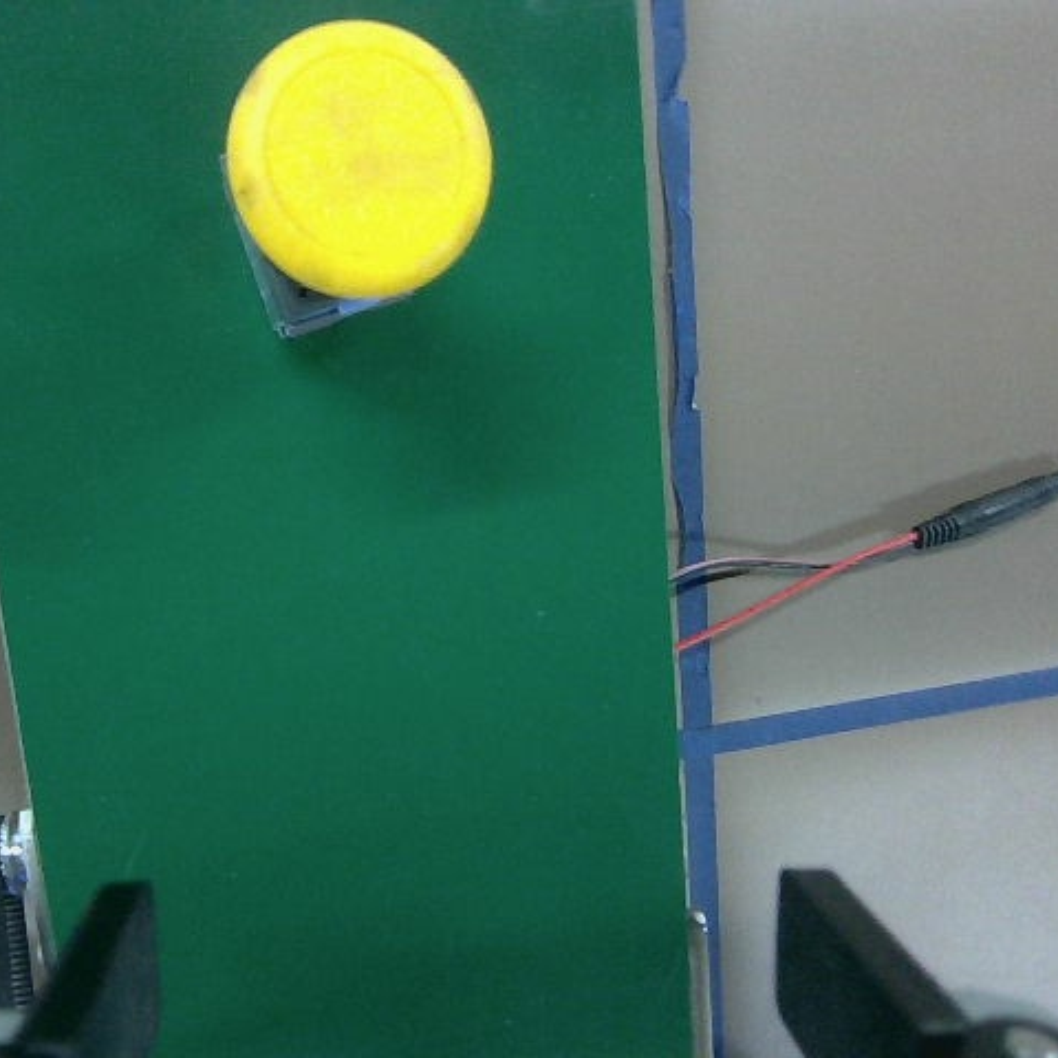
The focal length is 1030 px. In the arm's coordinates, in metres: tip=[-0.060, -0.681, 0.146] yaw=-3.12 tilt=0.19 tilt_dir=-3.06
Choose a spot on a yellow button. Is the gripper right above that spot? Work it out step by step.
Yellow button: pixel (358, 133)
Where the gripper would land: (373, 749)
Gap right in the image ≈ -0.014 m
Gap up in the image ≈ 0.115 m
Image right, in the arm's axes = (cos(yaw), sin(yaw)) = (cos(-3.12), sin(-3.12)) = (-1.000, -0.022)
Image up, in the arm's axes = (-sin(yaw), cos(yaw)) = (0.022, -1.000)
Move = gap right × image right + gap up × image up = -0.014 × (-1.000, -0.022) + 0.115 × (0.022, -1.000) = (0.017, -0.115) m
Goal = tip + move = (-0.060, -0.681) + (0.017, -0.115) = (-0.043, -0.796) m
Length of the move = √(0.017² + (-0.115)²) = 0.116 m
Lined up (within 0.02 m)? 0.116 ≥ 0.02, so no
